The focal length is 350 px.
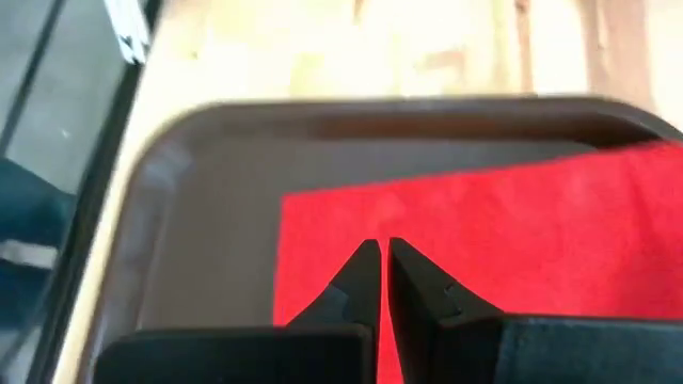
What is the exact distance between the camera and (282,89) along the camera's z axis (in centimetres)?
26.3

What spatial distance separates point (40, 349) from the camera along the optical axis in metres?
0.237

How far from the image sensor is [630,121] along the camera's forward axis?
19.3 centimetres

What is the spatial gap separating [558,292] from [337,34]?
0.227 meters

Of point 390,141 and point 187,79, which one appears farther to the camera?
point 187,79

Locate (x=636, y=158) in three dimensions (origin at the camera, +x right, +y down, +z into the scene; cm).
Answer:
(16.0, -1.9, 19.0)

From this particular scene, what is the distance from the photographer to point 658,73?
8.36 inches

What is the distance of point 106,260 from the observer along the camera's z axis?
0.233 meters

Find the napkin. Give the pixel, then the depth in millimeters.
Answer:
(512, 245), 189 millimeters

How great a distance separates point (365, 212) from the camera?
212 millimetres

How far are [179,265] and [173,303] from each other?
0.025m

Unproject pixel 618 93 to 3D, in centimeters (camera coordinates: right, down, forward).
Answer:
(16.9, -6.2, 21.4)

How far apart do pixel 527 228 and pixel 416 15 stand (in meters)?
0.173

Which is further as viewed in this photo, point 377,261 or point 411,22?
point 411,22

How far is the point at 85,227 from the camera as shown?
0.260 meters

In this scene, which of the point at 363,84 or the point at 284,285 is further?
the point at 363,84

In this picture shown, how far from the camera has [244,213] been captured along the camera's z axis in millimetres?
236

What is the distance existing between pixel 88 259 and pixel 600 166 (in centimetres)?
34.3
